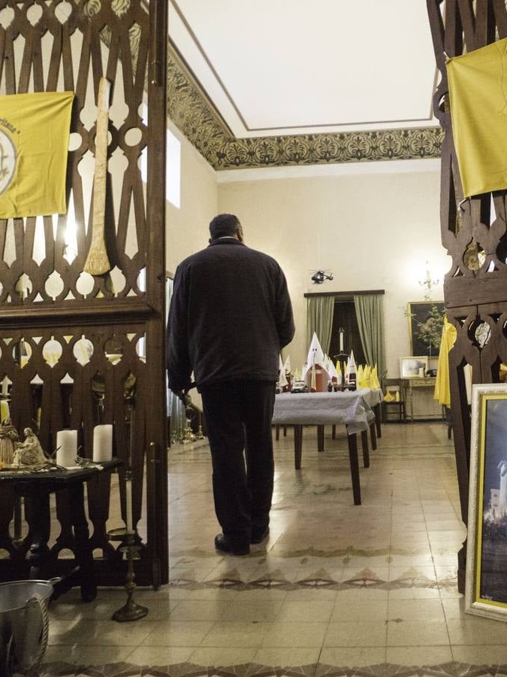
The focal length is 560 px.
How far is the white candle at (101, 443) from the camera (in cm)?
235.2
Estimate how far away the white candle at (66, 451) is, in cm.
227.5
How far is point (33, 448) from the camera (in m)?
2.215
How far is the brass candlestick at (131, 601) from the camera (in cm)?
208.8
